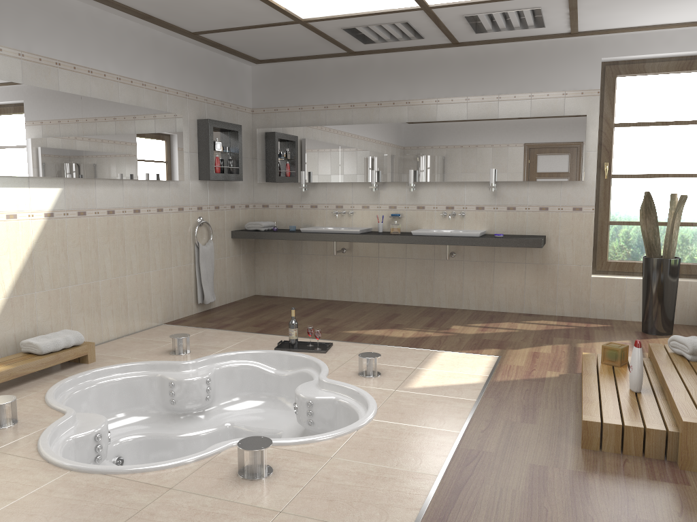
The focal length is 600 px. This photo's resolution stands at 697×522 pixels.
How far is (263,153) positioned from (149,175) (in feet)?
6.02

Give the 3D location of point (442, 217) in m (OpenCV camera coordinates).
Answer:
(0.96, -0.45, 6.17)

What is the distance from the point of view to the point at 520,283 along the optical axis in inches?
235

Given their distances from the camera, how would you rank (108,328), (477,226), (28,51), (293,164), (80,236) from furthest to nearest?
(293,164)
(477,226)
(108,328)
(80,236)
(28,51)

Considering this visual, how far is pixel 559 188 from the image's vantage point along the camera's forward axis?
574 cm

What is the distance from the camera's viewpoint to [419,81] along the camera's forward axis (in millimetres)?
6108

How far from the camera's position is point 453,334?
509 cm

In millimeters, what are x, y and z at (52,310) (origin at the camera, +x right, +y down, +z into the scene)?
(-2127, 355, 4342)

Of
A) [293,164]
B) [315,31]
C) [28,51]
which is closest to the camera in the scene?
[28,51]

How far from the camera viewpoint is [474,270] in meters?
6.11

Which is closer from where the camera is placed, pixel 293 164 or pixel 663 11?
pixel 663 11

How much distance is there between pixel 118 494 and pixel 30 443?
780 mm

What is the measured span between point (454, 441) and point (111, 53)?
394 centimetres

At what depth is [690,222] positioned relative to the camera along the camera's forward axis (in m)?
5.53

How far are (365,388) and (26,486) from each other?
6.18 ft

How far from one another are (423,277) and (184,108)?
114 inches

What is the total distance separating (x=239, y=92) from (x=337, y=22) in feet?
6.23

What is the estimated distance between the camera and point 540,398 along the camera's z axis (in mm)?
3519

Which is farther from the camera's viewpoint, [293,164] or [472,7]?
[293,164]

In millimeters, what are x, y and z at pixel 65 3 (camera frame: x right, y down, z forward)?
(-2033, -1852, 4339)

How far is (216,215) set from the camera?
625cm

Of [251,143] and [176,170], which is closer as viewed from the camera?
[176,170]

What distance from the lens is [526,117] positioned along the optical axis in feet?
18.7
